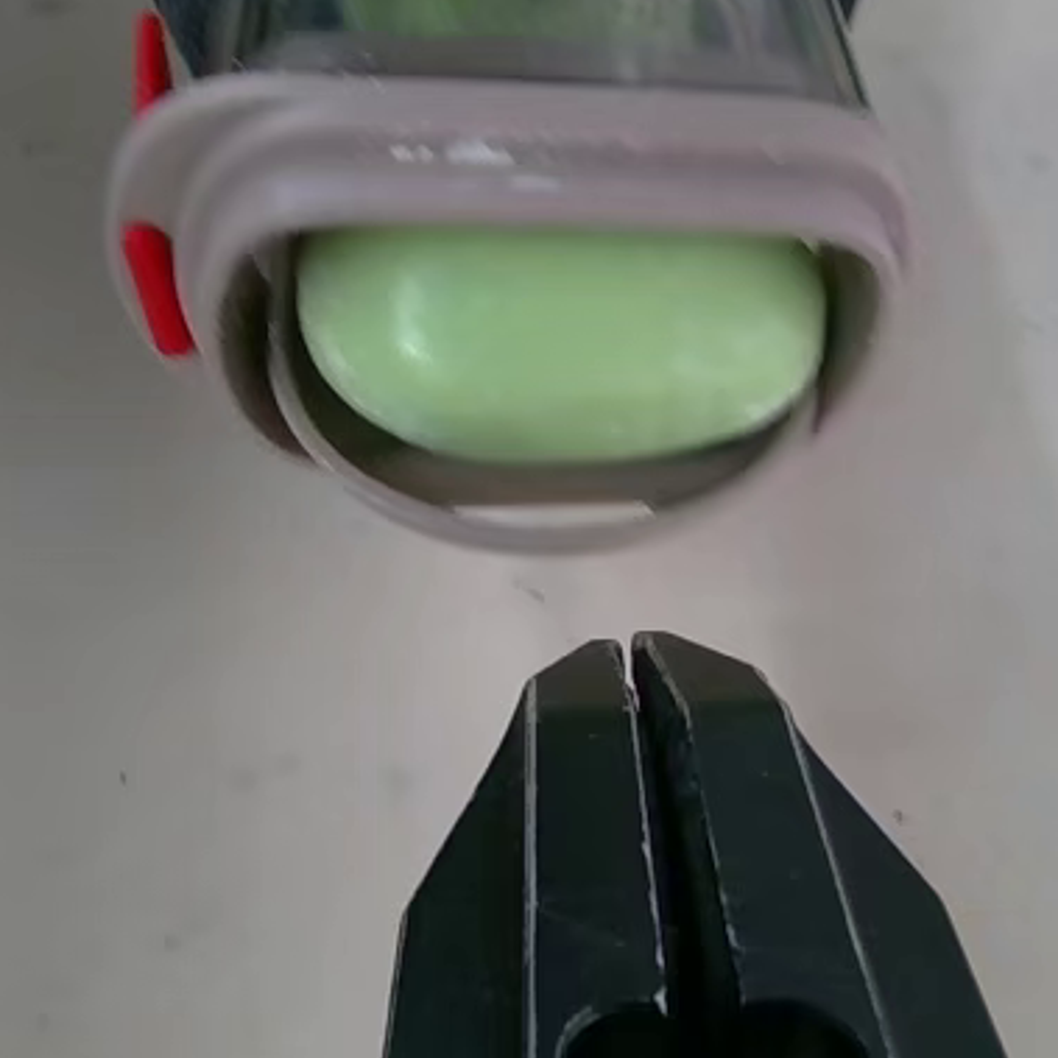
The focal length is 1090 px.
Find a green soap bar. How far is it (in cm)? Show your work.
Location: (481, 344)
Endpoints: (308, 346), (822, 346)
Apparent span = 822 - 308 = 514 px
Actual span ≈ 4.1 cm
Distance = focal length × actual span / apparent span = 1090 × 4.1 / 514 = 8.7 cm
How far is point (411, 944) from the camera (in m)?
0.062
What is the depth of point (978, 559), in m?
0.149
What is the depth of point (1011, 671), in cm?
14.6
